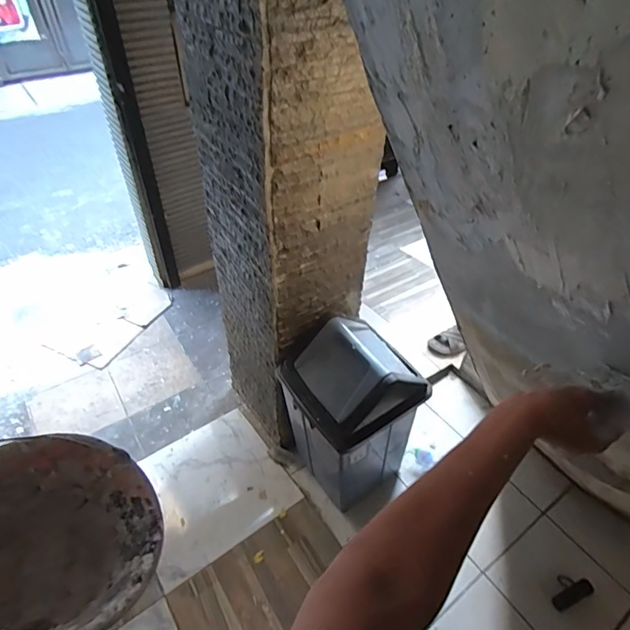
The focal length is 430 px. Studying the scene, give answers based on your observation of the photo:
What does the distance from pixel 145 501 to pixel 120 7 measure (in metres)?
1.63

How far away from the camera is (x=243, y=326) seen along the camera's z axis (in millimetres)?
1403

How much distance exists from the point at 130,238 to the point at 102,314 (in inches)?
28.36

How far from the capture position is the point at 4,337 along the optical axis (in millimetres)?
1932

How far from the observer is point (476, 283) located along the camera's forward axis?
67.8 cm

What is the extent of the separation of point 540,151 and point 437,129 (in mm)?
114

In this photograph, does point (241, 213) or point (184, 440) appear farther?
point (184, 440)

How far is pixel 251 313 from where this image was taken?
1.28 meters

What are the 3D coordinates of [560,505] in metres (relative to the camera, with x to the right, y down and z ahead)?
(0.805, 0.627, 1.414)

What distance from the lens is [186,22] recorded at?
89.5cm

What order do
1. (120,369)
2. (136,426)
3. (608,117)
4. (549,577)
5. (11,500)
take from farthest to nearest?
(120,369)
(136,426)
(549,577)
(11,500)
(608,117)

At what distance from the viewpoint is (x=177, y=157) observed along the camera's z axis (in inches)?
76.15

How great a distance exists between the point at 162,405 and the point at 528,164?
5.581 feet

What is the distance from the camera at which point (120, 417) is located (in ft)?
5.61

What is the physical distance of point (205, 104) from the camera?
3.224 ft

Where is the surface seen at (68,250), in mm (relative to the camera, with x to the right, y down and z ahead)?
(-1465, -385, 2562)

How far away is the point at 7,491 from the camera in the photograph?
55.1cm

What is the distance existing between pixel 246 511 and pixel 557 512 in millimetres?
1011

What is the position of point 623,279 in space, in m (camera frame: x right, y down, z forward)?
(0.286, -0.033, 0.399)

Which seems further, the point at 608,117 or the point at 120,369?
the point at 120,369

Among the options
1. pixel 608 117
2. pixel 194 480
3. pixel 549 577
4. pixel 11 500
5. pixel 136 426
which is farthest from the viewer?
pixel 136 426

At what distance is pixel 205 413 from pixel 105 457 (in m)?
1.17

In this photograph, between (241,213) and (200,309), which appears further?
(200,309)
